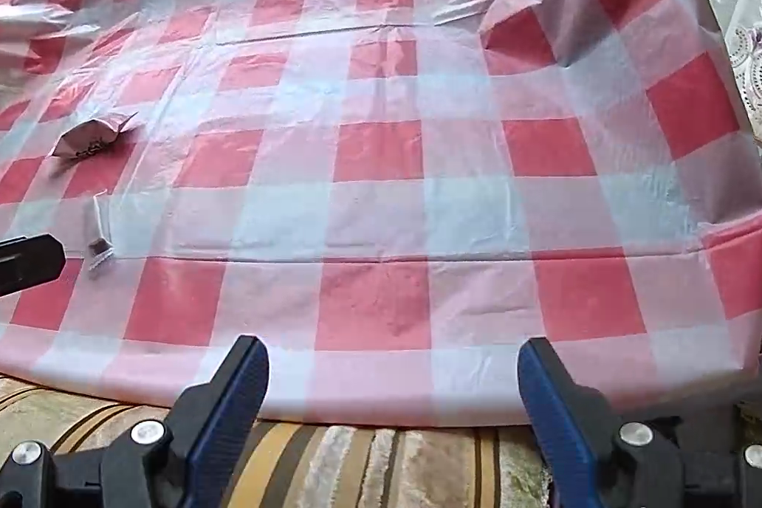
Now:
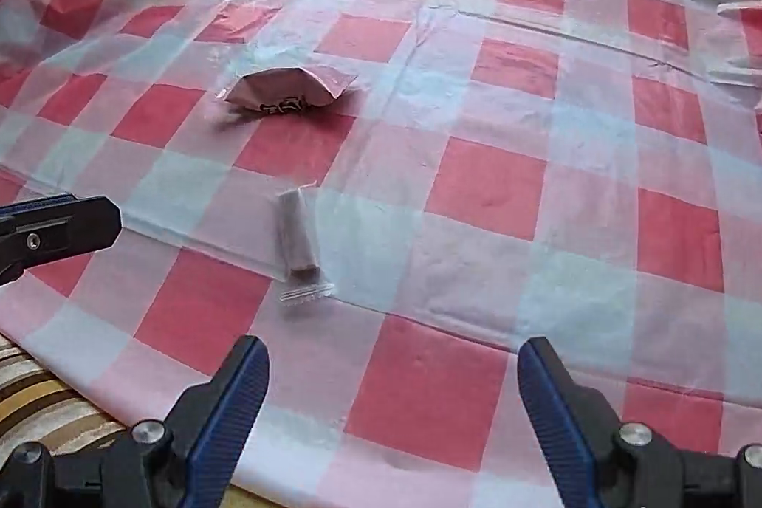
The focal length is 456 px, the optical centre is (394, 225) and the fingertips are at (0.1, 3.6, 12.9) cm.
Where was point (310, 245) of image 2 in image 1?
[100, 229]
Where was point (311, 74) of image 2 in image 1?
[101, 121]
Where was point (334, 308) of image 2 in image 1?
[117, 264]
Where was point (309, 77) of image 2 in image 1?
[100, 124]
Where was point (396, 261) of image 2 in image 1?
[152, 223]
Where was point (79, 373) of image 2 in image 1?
out of view
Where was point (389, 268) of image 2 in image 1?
[148, 229]
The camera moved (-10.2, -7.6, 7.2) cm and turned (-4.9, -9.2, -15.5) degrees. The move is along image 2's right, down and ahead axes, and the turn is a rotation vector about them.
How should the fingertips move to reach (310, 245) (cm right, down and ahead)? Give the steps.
Same point in image 1: (100, 229)
Lens distortion: too large to triangulate
Estimated depth ≈ 20.3 cm
Right of the camera = (x - centre x) · depth / focal length = (310 - 394) · 20.3 / 456 = -3.7 cm
Down from the camera = (y - centre y) · depth / focal length = (245 - 225) · 20.3 / 456 = 0.9 cm
From the fingertips = (right, down, depth) - fingertips = (-3.7, 0.9, 20.3) - (0.1, 3.6, 12.9) = (-3.8, -2.7, 7.4) cm
Is that point where the fingertips would close? no
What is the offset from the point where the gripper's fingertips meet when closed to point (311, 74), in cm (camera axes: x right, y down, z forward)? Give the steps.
Same point in image 1: (101, 121)
Lens distortion: too large to triangulate
Estimated depth ≈ 25.2 cm
Right of the camera ≈ -4.9 cm
Down from the camera ≈ -8.8 cm
From the fingertips = (right, down, depth) - fingertips = (-4.9, -8.8, 25.2) - (0.1, 3.6, 12.9) = (-5.0, -12.4, 12.3) cm
Is that point where the fingertips would close? no
